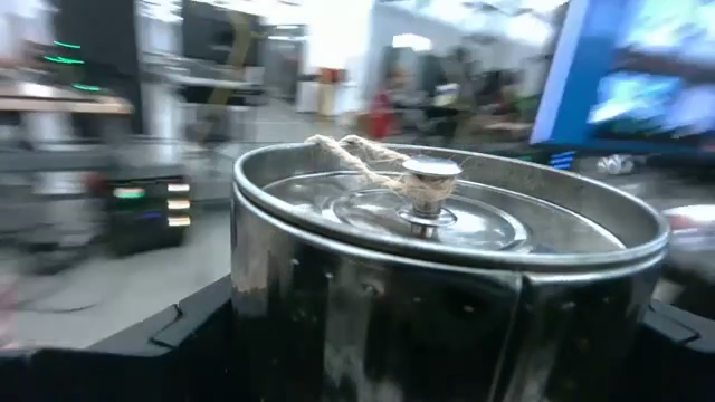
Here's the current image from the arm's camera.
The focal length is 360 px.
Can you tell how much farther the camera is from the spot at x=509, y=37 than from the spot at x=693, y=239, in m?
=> roughly 4.41 m
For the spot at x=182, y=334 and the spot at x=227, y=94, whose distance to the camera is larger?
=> the spot at x=227, y=94
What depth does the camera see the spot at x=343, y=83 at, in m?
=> roughly 5.79 m
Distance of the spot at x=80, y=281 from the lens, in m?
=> roughly 1.81 m
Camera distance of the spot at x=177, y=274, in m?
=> roughly 2.01 m
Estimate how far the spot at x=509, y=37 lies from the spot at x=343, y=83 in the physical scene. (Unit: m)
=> roughly 2.52 m
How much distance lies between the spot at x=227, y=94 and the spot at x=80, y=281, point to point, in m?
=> roughly 1.46 m
